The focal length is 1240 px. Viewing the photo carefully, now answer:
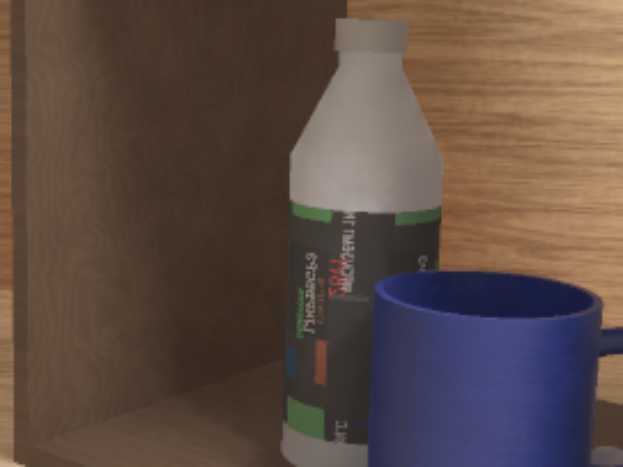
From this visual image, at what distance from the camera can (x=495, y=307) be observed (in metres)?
0.492

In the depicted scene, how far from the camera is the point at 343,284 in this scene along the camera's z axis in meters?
0.496

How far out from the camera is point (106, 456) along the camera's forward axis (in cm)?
52.3

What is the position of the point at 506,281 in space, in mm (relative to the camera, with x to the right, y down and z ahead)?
(76, 19, 489)

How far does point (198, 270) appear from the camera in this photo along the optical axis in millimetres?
610

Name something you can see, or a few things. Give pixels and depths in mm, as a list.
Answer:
- mug (500, 417): 420 mm
- bottle (352, 240): 492 mm

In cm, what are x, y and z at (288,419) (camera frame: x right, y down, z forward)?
(-1.0, 7.9, 52.5)

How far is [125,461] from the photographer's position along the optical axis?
518mm

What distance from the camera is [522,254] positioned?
3.416 ft

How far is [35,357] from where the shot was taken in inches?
20.73

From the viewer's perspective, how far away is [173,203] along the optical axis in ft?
1.929
